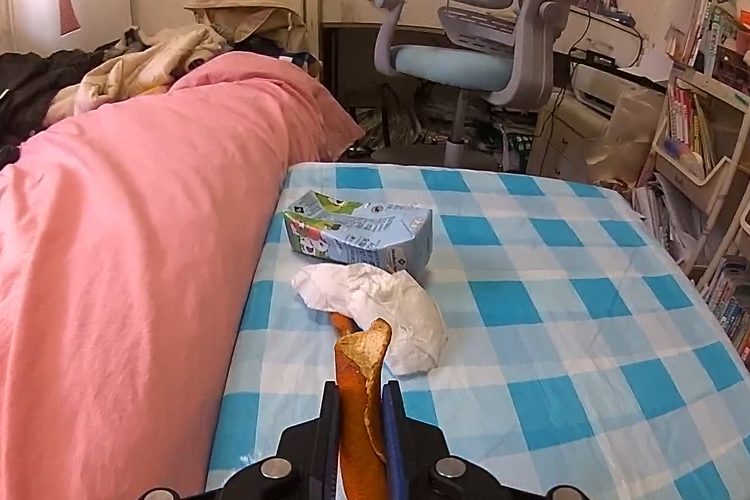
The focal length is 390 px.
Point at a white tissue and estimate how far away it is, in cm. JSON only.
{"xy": [363, 292], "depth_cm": 26.5}
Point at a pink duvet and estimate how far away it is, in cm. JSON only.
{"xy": [48, 329], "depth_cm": 19.6}
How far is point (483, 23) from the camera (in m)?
0.623
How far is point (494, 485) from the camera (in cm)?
7.2
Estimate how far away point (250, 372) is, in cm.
24.9
